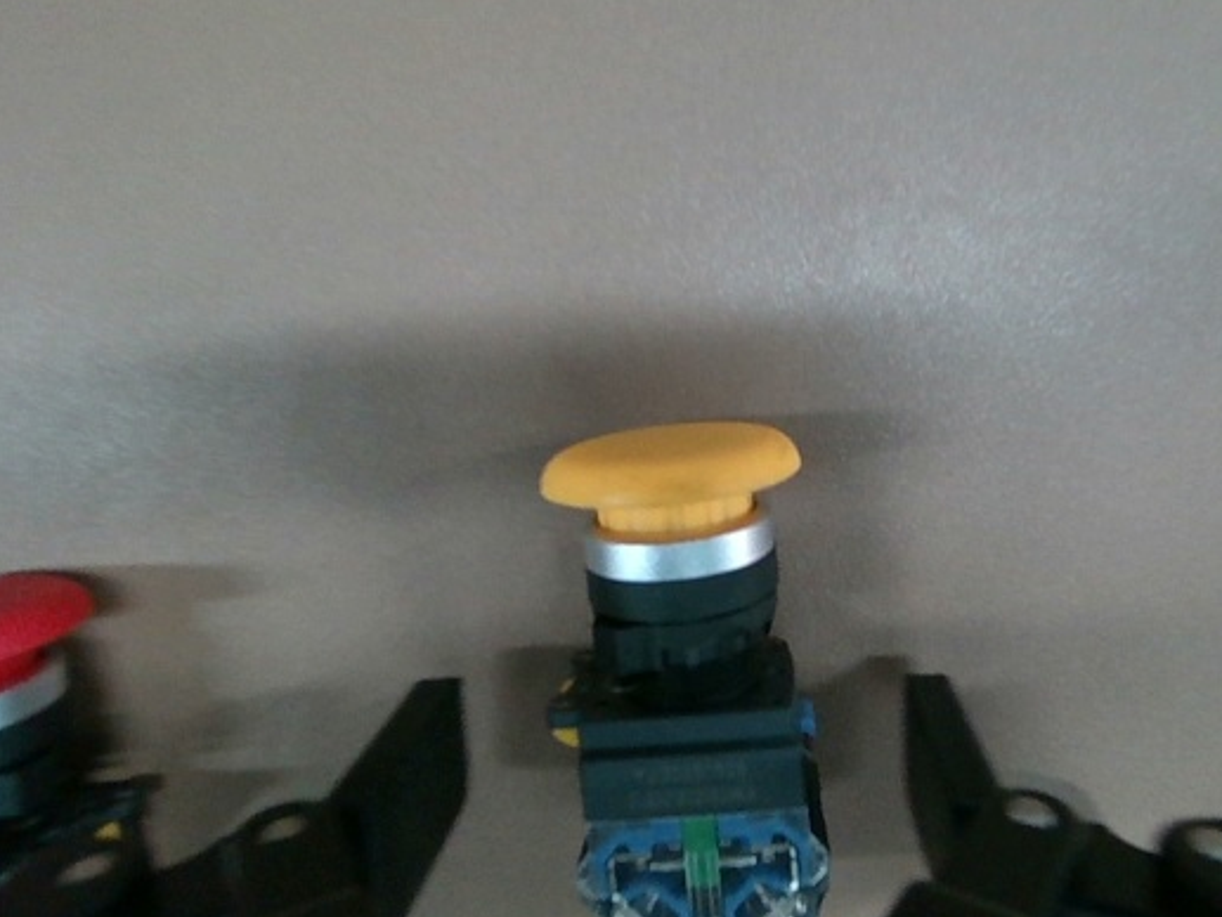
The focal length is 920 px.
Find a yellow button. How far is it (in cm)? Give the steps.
Pixel: (655, 483)
Opposite edges: (542, 488), (790, 475)
Span in pixels = √((790 − 542)² + (488 − 475)²) = 248 px
Physical span ≈ 3.9 cm
Depth = focal length × physical span / span in pixels = 920 × 3.9 / 248 = 14.5 cm
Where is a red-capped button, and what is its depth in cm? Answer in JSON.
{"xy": [31, 608], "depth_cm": 14.7}
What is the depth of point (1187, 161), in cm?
15.9
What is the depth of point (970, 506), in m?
0.162
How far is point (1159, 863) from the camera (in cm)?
10.3
